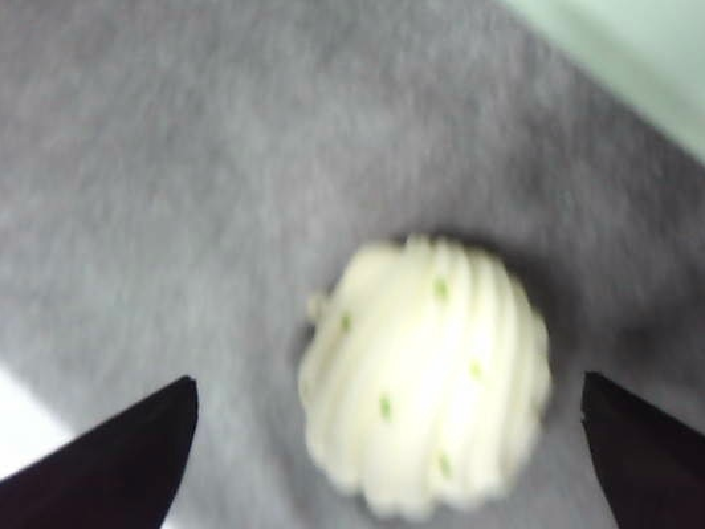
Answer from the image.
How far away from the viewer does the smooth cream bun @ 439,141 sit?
Smooth cream bun not found.
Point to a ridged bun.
426,377
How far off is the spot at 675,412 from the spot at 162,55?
14.7 cm.
